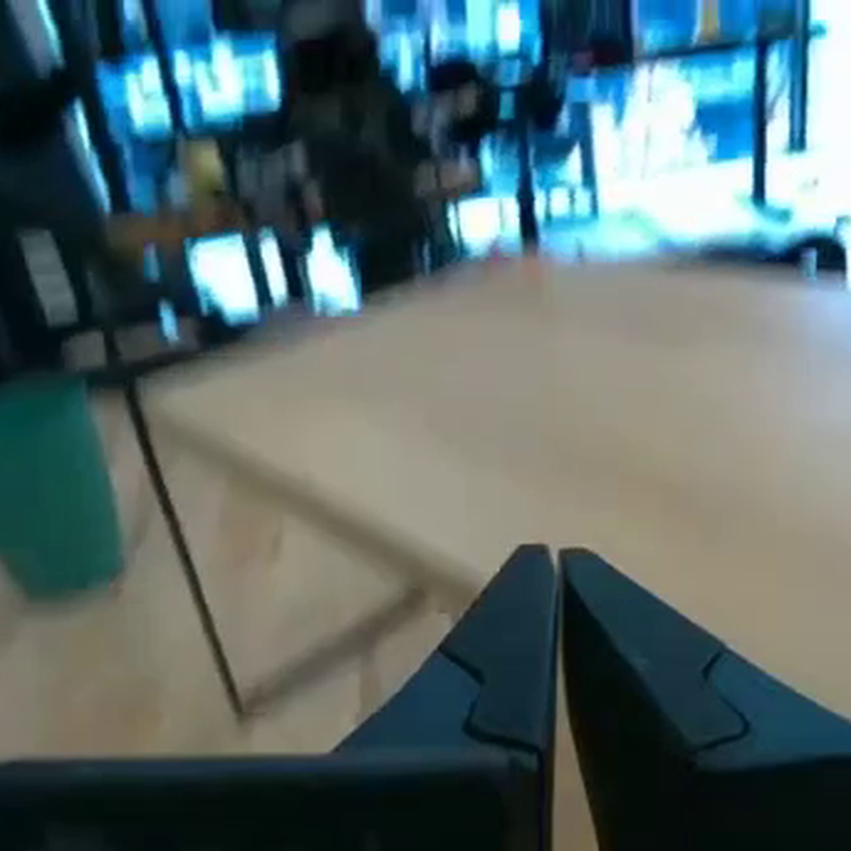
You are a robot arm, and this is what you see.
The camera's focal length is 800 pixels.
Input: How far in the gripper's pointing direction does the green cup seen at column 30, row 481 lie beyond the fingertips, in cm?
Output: 26.4cm.
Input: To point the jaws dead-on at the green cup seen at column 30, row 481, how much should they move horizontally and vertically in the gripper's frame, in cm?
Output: Left by 23.9cm / down by 9.8cm.
